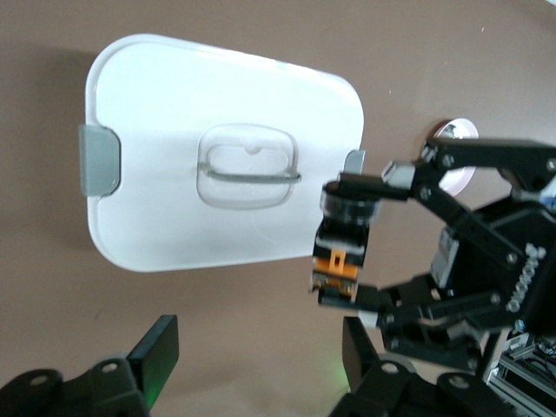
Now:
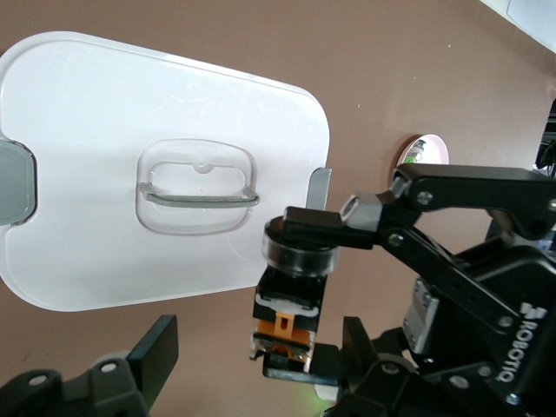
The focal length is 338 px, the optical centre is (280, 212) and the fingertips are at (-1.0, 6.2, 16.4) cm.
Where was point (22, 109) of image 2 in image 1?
[111, 101]
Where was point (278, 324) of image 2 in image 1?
[332, 261]
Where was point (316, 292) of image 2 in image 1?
[362, 236]
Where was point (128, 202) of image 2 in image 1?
[190, 179]
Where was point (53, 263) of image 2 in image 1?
[132, 230]
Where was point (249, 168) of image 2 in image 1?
[292, 150]
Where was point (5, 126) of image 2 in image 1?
[99, 115]
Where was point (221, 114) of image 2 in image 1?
[268, 101]
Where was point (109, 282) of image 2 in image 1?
[175, 248]
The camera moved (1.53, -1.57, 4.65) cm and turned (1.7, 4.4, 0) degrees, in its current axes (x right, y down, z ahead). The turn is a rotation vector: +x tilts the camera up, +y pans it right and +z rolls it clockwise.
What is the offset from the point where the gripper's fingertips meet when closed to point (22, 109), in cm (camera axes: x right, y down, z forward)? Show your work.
Same point in image 1: (111, 101)
Lens distortion: small
With the camera's turn undone = (111, 101) rotated by (-1.7, -4.4, 0) degrees = (79, 108)
Parallax in x = 79 - 22 = 57 px
Pixels from centre = 79 - 280 = -201 px
Depth = (focal length * move right - pixels from centre * move ahead) / parallax = (338 * 1.53 - (-201) * 4.65) / 57 = (517.14 - (-934.65)) / 57 = 1451.79 / 57 = 25.5 cm
Right of the camera: about -19.8 cm
Down from the camera: about -7.8 cm
From the fingertips = (right, down, depth) - fingertips = (-19.8, -7.8, 25.5) - (-1.0, 6.2, 16.4) = (-18.8, -14.0, 9.1) cm
Between the fingers? no
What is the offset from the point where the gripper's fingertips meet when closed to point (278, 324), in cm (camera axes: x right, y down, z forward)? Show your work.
Same point in image 1: (332, 261)
Lens distortion: small
With the camera's turn undone = (332, 261) rotated by (-1.7, -4.4, 0) degrees = (306, 271)
Parallax in y = 271 - 324 = -53 px
Pixels from centre = 271 - 212 = 59 px
Depth = (focal length * move down - pixels from centre * move ahead) / parallax = (338 * (-1.57) - 59 * 4.65) / (-53) = (-530.66 - 274.35) / (-53) = -805.01 / (-53) = 15.2 cm
Right of the camera = (x - centre x) * depth / focal length = (278 - 280) * 15.2 / 338 = -0.1 cm
Down from the camera = (y - centre y) * depth / focal length = (324 - 212) * 15.2 / 338 = 5.0 cm
From the fingertips = (right, down, depth) - fingertips = (-0.1, 5.0, 15.2) - (-1.0, 6.2, 16.4) = (0.9, -1.2, -1.2) cm
Between the fingers? maybe
